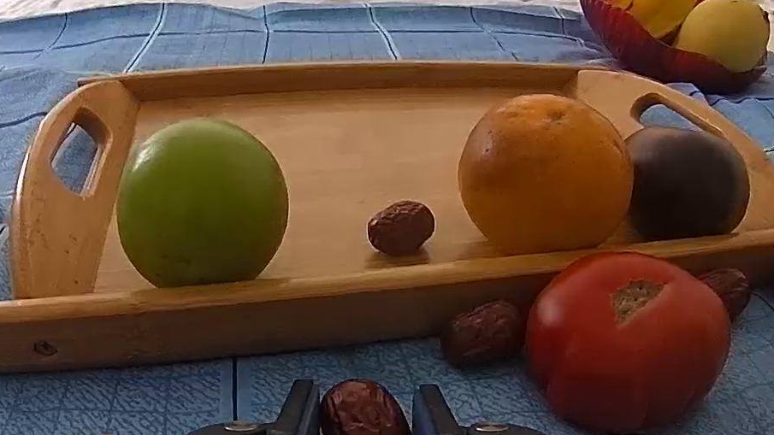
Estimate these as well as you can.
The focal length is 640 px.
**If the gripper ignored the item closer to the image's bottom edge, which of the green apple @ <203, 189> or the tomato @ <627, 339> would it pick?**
the green apple

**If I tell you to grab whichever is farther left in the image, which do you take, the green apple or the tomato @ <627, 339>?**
the green apple

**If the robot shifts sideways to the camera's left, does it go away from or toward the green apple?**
toward

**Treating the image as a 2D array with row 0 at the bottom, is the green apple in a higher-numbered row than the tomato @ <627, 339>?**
yes

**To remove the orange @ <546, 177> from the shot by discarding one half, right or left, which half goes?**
right

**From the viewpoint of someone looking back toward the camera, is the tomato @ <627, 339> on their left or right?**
left

